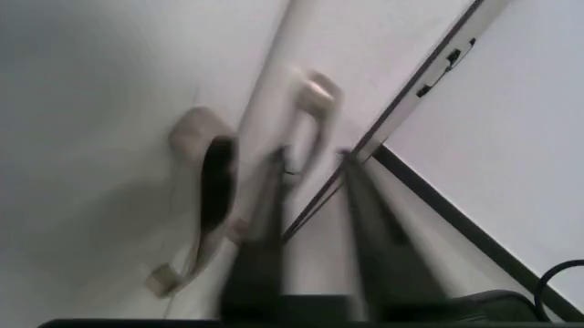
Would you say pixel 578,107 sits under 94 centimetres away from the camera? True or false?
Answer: True
